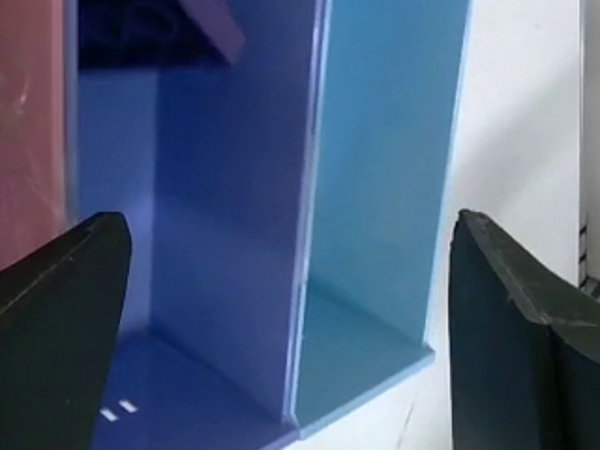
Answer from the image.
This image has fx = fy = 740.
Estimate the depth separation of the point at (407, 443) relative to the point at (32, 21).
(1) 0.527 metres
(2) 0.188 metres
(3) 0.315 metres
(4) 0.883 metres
3
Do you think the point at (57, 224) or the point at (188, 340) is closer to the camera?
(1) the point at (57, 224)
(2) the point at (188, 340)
1
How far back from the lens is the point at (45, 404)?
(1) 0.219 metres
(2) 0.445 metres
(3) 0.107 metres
3
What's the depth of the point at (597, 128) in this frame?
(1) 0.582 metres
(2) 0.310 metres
1
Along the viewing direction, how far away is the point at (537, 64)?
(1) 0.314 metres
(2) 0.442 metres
2
